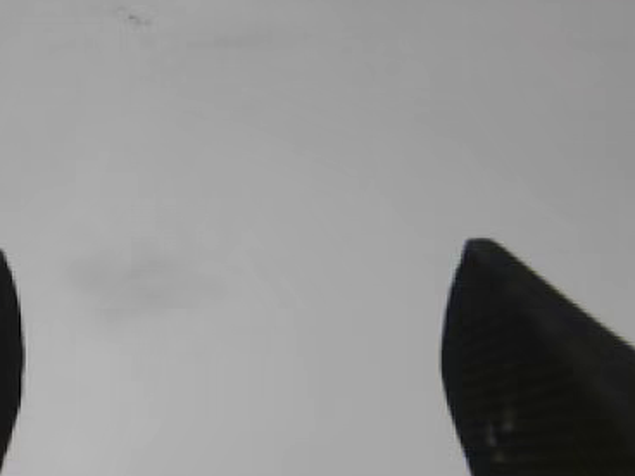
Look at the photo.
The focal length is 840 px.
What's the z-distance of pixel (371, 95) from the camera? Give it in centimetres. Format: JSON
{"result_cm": 42.2}
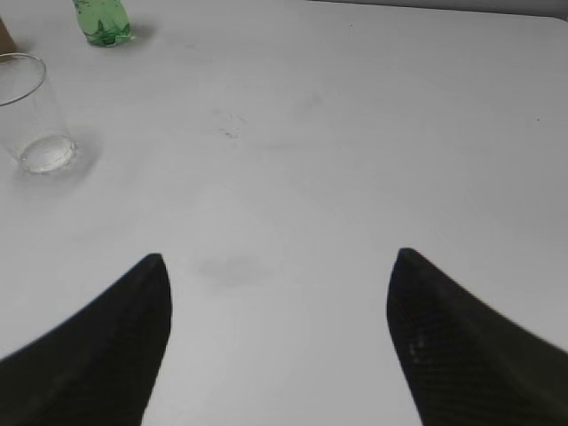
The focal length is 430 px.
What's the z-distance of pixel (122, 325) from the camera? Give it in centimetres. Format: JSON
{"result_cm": 8.5}
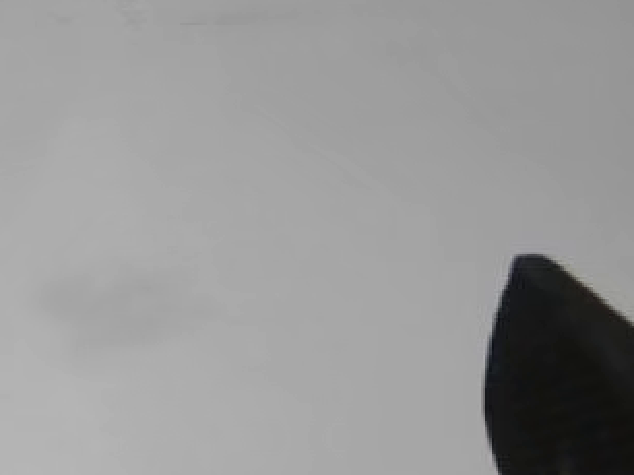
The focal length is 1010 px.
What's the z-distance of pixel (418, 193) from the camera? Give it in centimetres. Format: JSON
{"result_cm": 39.1}
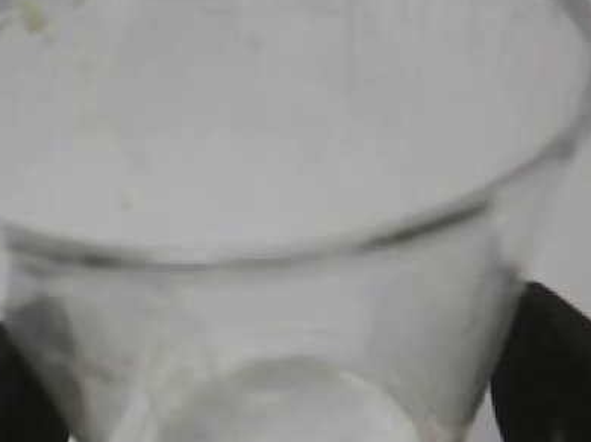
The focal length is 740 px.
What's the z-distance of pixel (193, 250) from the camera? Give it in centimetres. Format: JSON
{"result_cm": 18.0}
